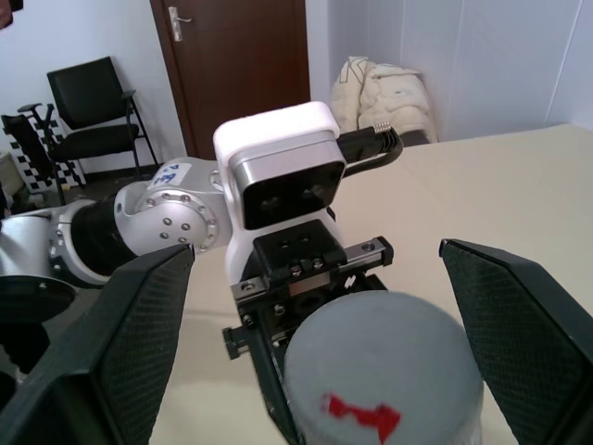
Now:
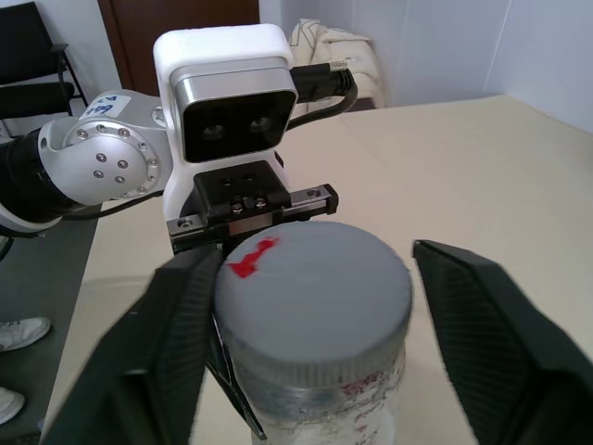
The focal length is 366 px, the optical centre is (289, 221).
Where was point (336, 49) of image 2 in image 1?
[385, 84]
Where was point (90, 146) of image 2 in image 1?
[157, 211]
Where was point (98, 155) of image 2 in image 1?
[165, 219]
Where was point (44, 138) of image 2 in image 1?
[119, 203]
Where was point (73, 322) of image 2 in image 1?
hidden
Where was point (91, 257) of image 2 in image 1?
hidden
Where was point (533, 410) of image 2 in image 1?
on the gripper
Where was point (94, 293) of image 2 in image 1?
hidden
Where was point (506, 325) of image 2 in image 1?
on the gripper
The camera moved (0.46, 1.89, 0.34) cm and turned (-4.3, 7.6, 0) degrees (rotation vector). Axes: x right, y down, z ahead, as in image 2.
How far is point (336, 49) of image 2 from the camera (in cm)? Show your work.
In image 1: (385, 84)
Lens distortion: small
Without the rotation = (385, 84) rotated by (4.3, -7.6, 0) degrees = (337, 56)
Parallax in y = 56 − 49 = 7 px, too small to triangulate
Estimated depth ≈ 113.5 cm
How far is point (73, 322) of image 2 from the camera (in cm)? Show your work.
In image 1: hidden, so can't triangulate
Estimated depth ≈ 31.8 cm
